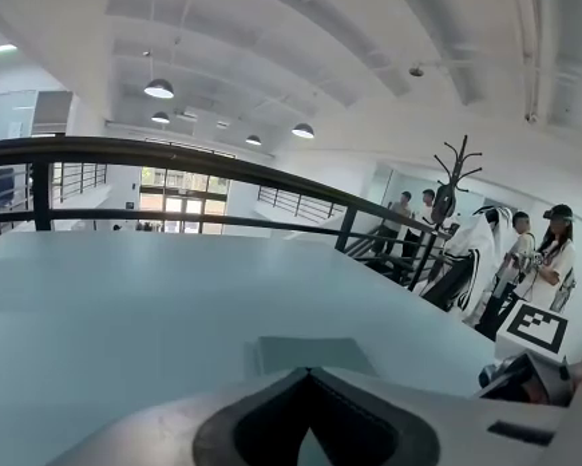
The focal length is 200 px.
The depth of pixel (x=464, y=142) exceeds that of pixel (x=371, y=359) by 0.897 m.
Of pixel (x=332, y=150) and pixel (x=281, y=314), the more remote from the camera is pixel (x=332, y=150).
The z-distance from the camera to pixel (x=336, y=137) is 4.908 m.
